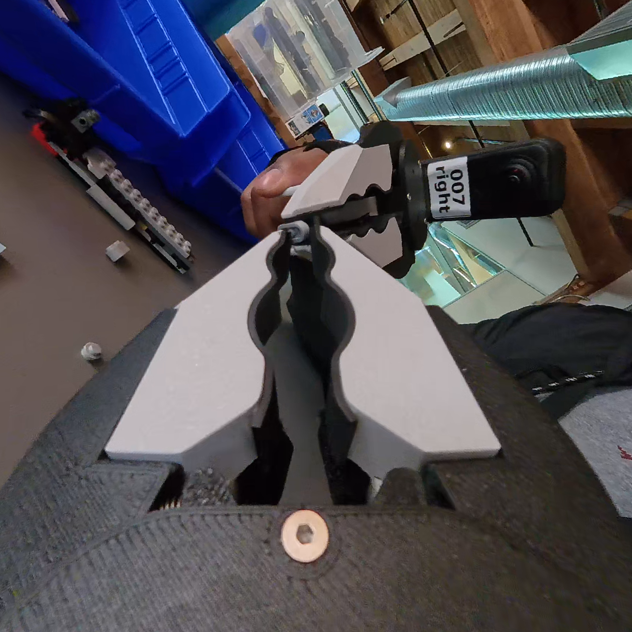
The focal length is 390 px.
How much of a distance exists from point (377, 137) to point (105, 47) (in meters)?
0.313

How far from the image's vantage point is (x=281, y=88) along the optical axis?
4.982 feet

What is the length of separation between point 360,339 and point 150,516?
51 millimetres

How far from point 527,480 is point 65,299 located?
7.13 inches

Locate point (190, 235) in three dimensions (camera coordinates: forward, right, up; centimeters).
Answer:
(33.6, -11.3, 7.3)

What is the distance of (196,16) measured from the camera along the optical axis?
0.459 metres

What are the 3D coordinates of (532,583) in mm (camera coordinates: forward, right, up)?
(51, 25, -31)

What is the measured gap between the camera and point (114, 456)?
0.066 metres

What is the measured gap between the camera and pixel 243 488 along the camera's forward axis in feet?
0.686

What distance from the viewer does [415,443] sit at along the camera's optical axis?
0.226 ft

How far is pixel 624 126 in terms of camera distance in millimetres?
3013

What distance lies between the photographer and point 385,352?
8.4 cm

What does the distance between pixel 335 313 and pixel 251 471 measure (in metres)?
0.151

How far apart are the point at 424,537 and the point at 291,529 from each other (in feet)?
0.057

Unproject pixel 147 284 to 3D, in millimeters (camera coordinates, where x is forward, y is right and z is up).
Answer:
(233, -104, 20)

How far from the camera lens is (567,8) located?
313.0 centimetres

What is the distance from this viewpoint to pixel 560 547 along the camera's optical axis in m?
0.057

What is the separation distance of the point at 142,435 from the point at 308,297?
341 millimetres
